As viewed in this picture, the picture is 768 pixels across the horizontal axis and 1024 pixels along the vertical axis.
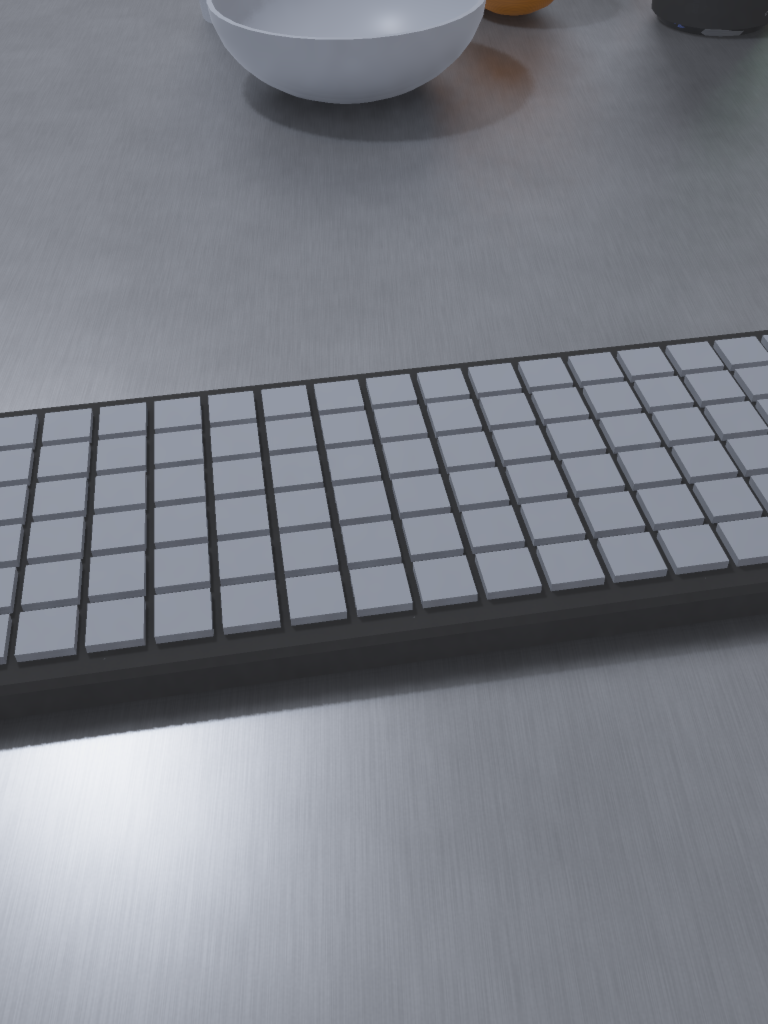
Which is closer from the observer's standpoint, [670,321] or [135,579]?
[135,579]

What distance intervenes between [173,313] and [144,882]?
0.26 metres

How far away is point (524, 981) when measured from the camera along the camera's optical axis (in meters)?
0.24

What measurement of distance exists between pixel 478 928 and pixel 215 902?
0.207 ft

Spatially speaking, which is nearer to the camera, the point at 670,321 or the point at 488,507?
the point at 488,507

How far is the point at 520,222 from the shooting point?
0.50 meters

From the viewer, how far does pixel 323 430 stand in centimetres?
35.7

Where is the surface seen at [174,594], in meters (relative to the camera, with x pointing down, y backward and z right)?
(0.024, -0.302, -0.061)

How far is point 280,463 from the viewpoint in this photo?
345 millimetres

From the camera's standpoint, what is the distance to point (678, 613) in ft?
1.00

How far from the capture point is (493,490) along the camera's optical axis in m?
0.33

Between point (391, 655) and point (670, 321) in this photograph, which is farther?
point (670, 321)

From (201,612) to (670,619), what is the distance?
13.7 centimetres

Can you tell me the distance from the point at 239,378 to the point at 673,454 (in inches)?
6.64

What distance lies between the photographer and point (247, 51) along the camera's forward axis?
1.872 feet

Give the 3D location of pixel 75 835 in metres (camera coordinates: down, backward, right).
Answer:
(0.082, -0.265, -0.078)

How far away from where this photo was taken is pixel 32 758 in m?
0.28
